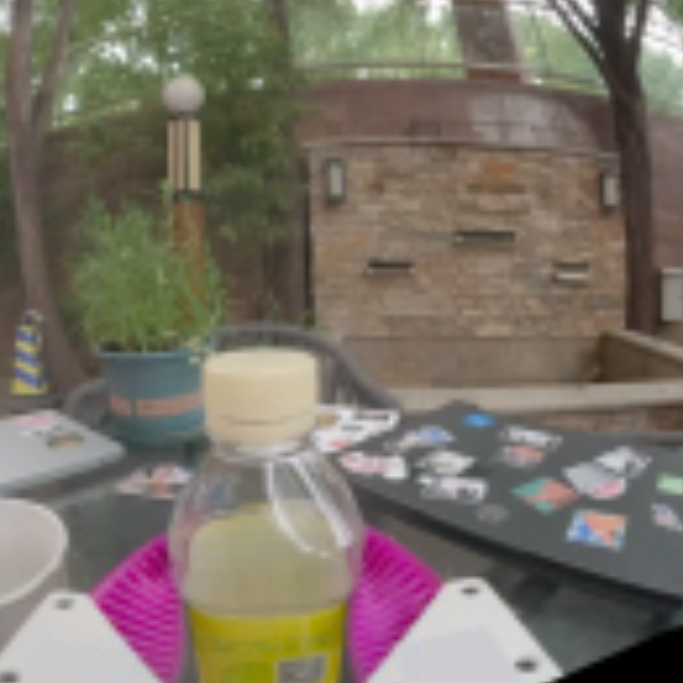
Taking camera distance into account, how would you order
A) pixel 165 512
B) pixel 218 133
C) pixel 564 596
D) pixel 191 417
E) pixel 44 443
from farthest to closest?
pixel 218 133 > pixel 191 417 > pixel 44 443 > pixel 165 512 > pixel 564 596

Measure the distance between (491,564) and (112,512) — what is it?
30.5 centimetres

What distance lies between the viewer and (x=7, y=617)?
102mm

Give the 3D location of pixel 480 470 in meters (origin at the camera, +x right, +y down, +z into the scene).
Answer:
(0.130, 0.115, 0.395)

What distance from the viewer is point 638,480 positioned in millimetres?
330

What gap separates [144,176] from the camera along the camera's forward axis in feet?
8.80

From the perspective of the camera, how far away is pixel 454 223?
10.125 ft

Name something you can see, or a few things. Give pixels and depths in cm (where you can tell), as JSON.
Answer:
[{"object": "clear plastic bottle", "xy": [265, 564]}, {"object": "potted plant", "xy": [149, 286], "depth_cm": 48.9}]

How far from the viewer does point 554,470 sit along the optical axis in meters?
0.38

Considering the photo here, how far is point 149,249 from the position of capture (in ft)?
1.64

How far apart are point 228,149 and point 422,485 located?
8.629ft

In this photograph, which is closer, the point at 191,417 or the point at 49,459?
the point at 49,459

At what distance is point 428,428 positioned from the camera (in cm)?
49.7

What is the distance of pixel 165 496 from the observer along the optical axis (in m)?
0.37

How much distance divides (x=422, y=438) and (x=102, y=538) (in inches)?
12.61

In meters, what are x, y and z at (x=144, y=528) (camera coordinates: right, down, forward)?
(-0.151, 0.149, 0.317)

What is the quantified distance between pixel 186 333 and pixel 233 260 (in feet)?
8.63

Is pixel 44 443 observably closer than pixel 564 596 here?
No
